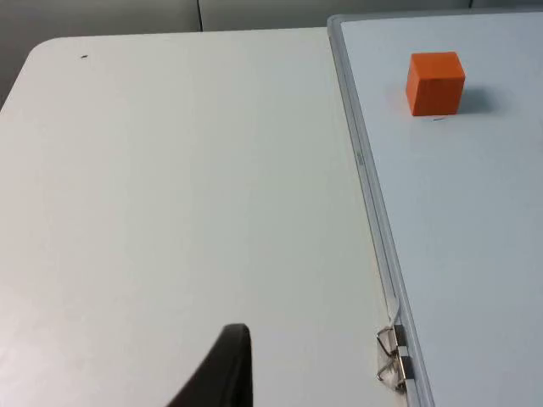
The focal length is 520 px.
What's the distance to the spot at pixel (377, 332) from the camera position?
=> 0.429 m
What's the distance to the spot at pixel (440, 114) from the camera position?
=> 0.597 m
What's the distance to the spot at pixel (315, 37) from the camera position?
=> 0.734 m
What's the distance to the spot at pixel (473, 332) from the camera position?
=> 0.423 m
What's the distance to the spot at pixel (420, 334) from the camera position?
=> 0.423 m
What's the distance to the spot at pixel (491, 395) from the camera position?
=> 0.389 m
